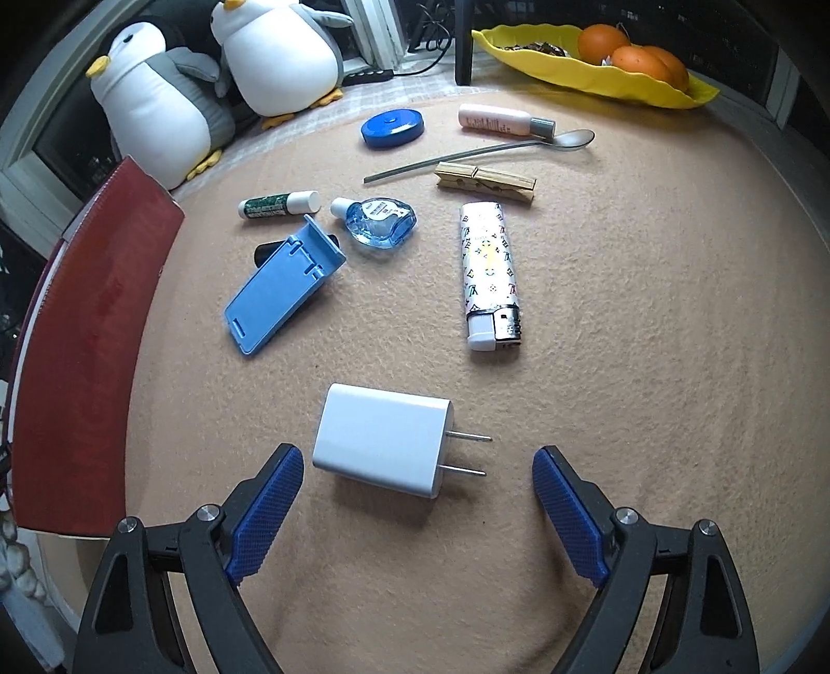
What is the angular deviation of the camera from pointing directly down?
Approx. 27°
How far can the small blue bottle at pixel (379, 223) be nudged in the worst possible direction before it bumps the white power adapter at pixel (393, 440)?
Approx. 3.0 inches
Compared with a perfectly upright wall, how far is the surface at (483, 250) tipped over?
Approx. 88°
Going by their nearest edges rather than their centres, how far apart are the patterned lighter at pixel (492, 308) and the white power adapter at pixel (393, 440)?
Approx. 1.1 inches
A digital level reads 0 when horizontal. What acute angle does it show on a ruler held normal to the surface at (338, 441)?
Approx. 89°
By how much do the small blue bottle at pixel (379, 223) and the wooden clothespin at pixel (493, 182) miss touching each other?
Approx. 1.4 inches
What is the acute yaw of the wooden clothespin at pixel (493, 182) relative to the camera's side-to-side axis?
Approx. 25°
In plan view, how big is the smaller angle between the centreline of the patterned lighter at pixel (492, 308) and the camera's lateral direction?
Approx. 88°
